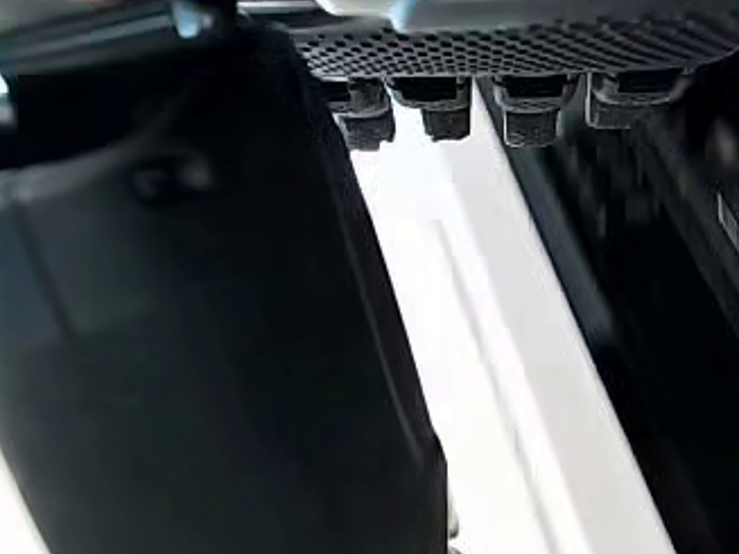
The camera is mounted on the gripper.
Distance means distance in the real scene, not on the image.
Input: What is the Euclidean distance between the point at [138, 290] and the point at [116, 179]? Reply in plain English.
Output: Somewhere around 0.3 inches.
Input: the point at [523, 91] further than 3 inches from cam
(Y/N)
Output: Y
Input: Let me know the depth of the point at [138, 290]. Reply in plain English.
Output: Its depth is about 2.1 inches.
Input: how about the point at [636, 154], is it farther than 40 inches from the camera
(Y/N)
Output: N
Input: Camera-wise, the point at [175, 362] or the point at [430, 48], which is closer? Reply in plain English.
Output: The point at [175, 362], by the look of it.
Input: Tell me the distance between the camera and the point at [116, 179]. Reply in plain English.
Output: That's 2.0 inches.
